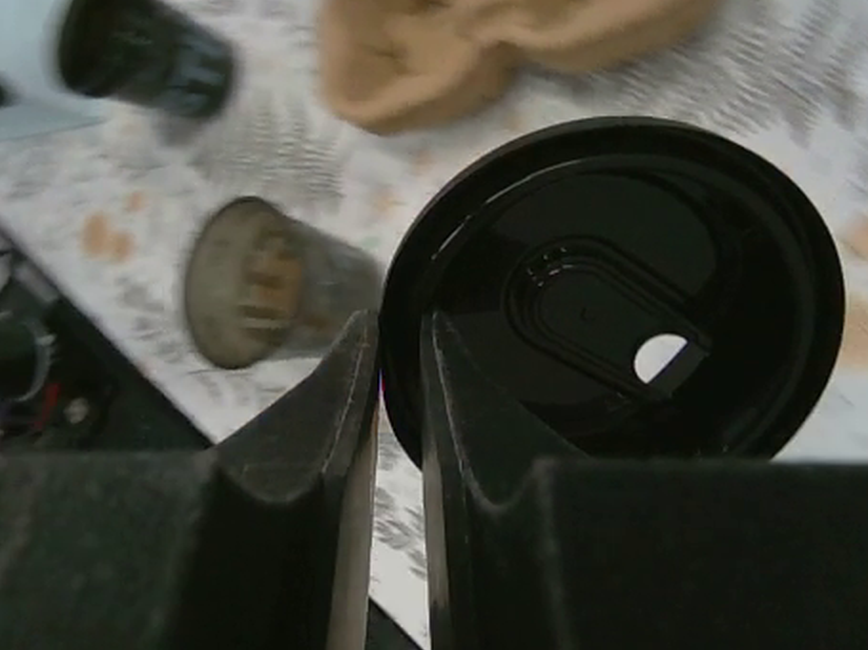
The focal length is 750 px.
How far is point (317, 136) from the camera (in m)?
0.497
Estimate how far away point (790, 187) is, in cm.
13.6
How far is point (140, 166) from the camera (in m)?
0.603
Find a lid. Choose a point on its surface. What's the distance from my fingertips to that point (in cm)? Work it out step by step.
Where the fingertips would meet: at (402, 328), depth ≈ 14.9 cm
Lid: at (634, 271), depth ≈ 15.1 cm
Forward = object depth − fingertip depth = 15.1 − 14.9 = 0.2 cm
Right of the fingertips ≈ 4.7 cm
Down from the fingertips ≈ -1.1 cm
Straight-line distance = √(forward² + right² + down²) = √(0.2² + 4.7² + (-1.1)²) = 4.8 cm
